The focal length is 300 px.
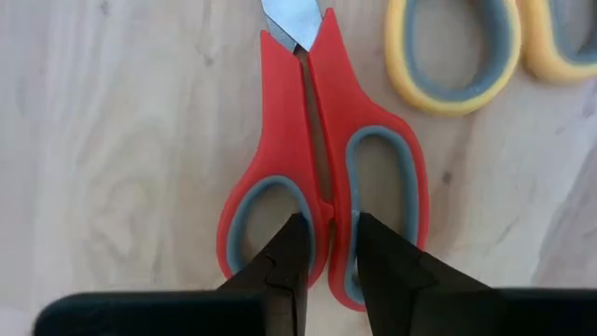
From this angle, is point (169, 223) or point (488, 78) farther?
point (169, 223)

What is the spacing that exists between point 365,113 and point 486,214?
5.8cm

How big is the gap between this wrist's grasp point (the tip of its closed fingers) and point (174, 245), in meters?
0.060

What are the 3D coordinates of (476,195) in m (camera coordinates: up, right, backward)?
(-0.008, 0.061, -0.104)

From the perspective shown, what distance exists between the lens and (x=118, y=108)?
0.330 feet

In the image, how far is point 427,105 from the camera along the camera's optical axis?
9.1 cm

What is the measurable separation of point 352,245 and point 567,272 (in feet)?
0.278

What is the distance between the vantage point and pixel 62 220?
114 millimetres

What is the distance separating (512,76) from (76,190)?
154mm

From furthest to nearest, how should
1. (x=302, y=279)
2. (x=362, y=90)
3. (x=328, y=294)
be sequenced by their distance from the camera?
(x=328, y=294)
(x=362, y=90)
(x=302, y=279)

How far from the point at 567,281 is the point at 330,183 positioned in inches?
3.90

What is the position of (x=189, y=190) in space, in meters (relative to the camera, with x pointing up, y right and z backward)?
(-0.007, -0.040, -0.108)

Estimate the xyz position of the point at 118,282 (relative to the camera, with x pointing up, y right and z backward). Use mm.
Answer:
(-45, -74, -121)

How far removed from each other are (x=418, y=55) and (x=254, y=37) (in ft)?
0.165

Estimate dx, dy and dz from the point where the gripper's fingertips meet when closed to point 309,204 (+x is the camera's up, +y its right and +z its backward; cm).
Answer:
(0.8, -0.7, 1.3)

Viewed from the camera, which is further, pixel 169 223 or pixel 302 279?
pixel 169 223

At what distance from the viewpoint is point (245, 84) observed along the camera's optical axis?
97 mm

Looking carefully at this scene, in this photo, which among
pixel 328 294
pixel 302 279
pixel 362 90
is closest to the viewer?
pixel 302 279

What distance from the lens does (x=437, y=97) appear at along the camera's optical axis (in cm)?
9.0

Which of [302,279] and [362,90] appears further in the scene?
[362,90]

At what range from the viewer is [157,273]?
0.119 m

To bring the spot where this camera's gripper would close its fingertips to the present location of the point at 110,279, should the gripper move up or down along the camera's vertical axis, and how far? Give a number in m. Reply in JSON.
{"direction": "down", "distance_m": 0.025}

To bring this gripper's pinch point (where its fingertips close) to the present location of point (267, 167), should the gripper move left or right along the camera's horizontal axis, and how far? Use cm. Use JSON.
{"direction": "left", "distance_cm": 2.1}

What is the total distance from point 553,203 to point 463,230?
0.102 ft

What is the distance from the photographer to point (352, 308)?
0.108 m

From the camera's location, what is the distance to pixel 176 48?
94 millimetres

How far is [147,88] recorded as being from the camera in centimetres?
9.8
